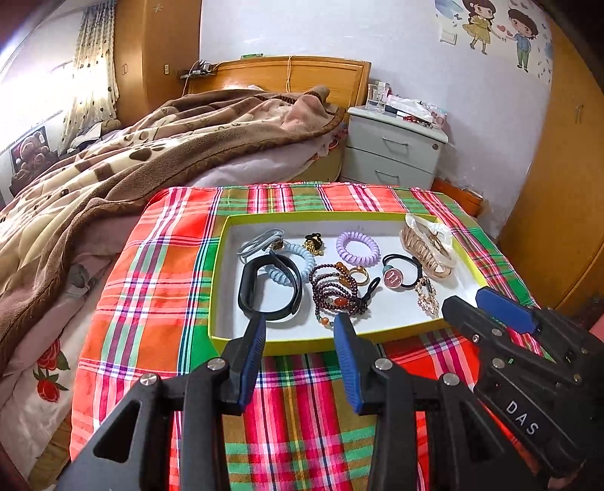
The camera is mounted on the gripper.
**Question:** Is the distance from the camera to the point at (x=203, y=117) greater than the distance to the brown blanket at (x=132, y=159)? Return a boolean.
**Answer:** true

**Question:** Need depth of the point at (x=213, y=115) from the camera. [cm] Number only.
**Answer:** 82.3

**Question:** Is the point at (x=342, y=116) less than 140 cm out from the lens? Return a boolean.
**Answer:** true

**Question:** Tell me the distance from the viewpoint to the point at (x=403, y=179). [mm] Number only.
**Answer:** 821

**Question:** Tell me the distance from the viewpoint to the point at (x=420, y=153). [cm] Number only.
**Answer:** 72.3

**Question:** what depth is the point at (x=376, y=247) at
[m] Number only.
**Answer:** 0.256

